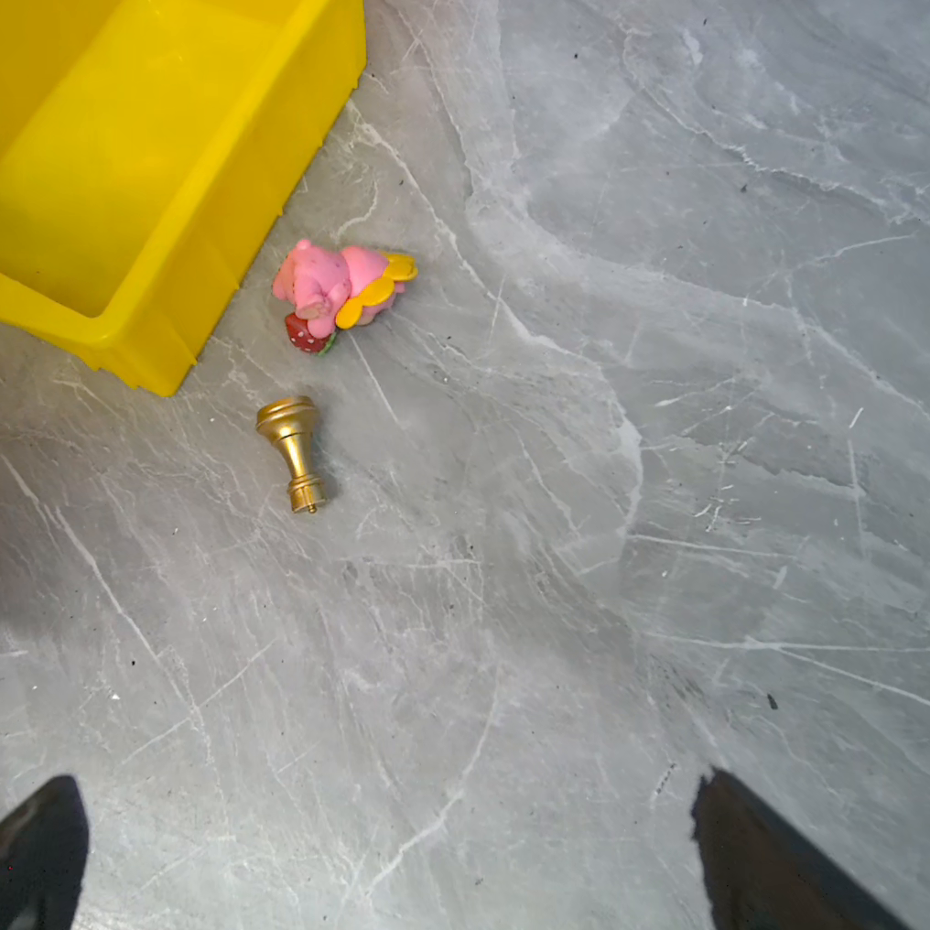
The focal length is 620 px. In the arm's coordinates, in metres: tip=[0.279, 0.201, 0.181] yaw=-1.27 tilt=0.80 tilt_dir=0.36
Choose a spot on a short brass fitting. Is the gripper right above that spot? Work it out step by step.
Short brass fitting: at (291, 416)
Going straight down, the gripper lands at: (412, 728)
Gap right in the image ≈ -0.050 m
Gap up in the image ≈ 0.120 m
Image right, in the arm's axes = (cos(yaw), sin(yaw)) = (cos(-1.27), sin(-1.27)) = (0.296, -0.955)
Image up, in the arm's axes = (-sin(yaw), cos(yaw)) = (0.955, 0.296)
Move = gap right · image right + gap up · image up = -0.050 · (0.296, -0.955) + 0.120 · (0.955, 0.296) = (0.100, 0.083) m
New position = tip + move = (0.279, 0.201) + (0.100, 0.083) = (0.379, 0.284) m
Distance to move = √(0.100² + 0.083²) = 0.130 m
Lined up (within 0.02 m)? 0.130 ≥ 0.02, so no
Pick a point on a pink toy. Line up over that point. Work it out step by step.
Pink toy: at (346, 286)
Going straight down, the gripper lands at: (412, 728)
Gap right in the image ≈ -0.025 m
Gap up in the image ≈ 0.175 m
Image right, in the arm's axes = (cos(yaw), sin(yaw)) = (cos(-1.27), sin(-1.27)) = (0.296, -0.955)
Image up, in the arm's axes = (-sin(yaw), cos(yaw)) = (0.955, 0.296)
Move = gap right · image right + gap up · image up = -0.025 · (0.296, -0.955) + 0.175 · (0.955, 0.296) = (0.160, 0.076) m
New position = tip + move = (0.279, 0.201) + (0.160, 0.076) = (0.439, 0.277) m
Distance to move = √(0.160² + 0.076²) = 0.177 m
Lined up already (within 0.02 m)? 0.177 ≥ 0.02, so no
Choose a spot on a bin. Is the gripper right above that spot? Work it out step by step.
Bin: at (65, 145)
Going straight down, the gripper lands at: (412, 728)
Gap right in the image ≈ -0.189 m
Gap up in the image ≈ 0.287 m
Image right, in the arm's axes = (cos(yaw), sin(yaw)) = (cos(-1.27), sin(-1.27)) = (0.296, -0.955)
Image up, in the arm's axes = (-sin(yaw), cos(yaw)) = (0.955, 0.296)
Move = gap right · image right + gap up · image up = -0.189 · (0.296, -0.955) + 0.287 · (0.955, 0.296) = (0.218, 0.265) m
New position = tip + move = (0.279, 0.201) + (0.218, 0.265) = (0.497, 0.466) m
Distance to move = √(0.218² + 0.265²) = 0.343 m
Lined up (within 0.02 m)? 0.343 ≥ 0.02, so no
